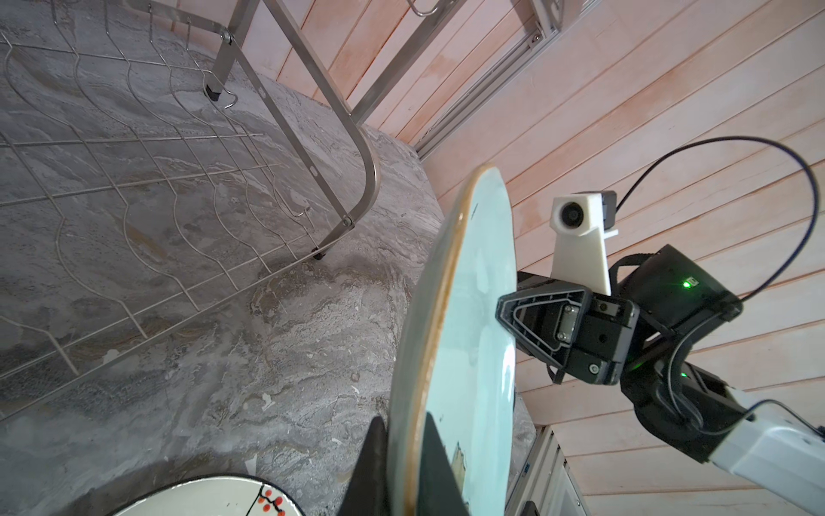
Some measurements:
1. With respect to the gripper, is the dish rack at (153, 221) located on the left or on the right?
Left.
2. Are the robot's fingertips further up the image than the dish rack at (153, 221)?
No.
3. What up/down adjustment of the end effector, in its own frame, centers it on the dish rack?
4 mm up.
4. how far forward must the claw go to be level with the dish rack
About 184 mm.
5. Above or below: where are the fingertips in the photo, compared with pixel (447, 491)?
Above.
